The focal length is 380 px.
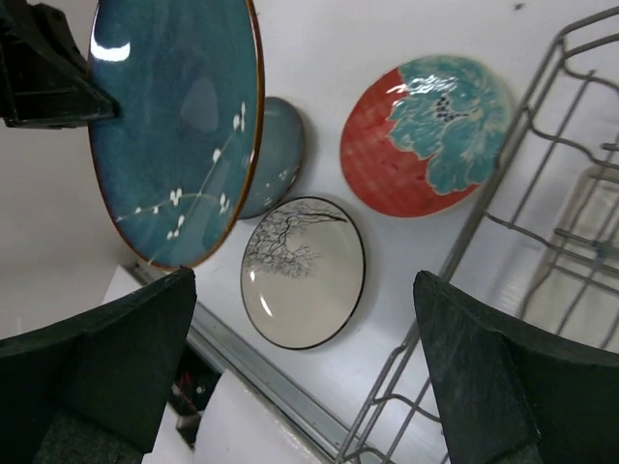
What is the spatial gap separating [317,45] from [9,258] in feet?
2.18

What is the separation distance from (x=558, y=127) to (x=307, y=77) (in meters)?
0.39

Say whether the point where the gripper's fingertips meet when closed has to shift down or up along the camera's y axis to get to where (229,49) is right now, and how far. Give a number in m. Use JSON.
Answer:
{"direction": "up", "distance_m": 0.116}

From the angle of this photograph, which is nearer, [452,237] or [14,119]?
[14,119]

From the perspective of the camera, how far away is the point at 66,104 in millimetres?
305

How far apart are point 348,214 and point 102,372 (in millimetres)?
455

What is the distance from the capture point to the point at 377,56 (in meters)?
0.56

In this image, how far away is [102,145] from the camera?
0.31 metres

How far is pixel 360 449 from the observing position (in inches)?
13.36

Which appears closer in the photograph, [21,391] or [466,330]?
[21,391]

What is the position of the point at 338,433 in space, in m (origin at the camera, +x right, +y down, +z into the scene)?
(0.026, 0.256, 0.471)

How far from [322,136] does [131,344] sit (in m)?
0.52

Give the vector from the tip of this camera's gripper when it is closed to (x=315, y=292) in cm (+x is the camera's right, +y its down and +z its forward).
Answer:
(0.3, 6.8, 37.5)

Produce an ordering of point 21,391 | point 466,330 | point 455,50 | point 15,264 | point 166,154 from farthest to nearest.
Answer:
point 15,264
point 455,50
point 166,154
point 466,330
point 21,391

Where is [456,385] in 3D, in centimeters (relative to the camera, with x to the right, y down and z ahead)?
(3.7, 4.2, 10.1)

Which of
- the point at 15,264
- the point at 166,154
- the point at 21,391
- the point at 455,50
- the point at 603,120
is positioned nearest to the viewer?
the point at 21,391

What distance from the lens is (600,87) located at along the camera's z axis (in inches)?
15.30

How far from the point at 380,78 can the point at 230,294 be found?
0.40m

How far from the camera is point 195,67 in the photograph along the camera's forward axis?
0.767 feet

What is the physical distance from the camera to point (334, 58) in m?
0.60

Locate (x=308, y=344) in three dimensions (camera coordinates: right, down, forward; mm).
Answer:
(-13, 152, 498)

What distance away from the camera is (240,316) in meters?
0.60

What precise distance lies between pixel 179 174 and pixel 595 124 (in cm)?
40.5

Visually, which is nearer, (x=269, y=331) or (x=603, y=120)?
(x=603, y=120)

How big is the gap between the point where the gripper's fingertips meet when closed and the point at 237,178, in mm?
85

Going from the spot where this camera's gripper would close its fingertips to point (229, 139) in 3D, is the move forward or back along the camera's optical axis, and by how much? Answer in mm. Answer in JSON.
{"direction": "forward", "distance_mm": 65}

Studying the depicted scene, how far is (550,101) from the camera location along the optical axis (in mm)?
412
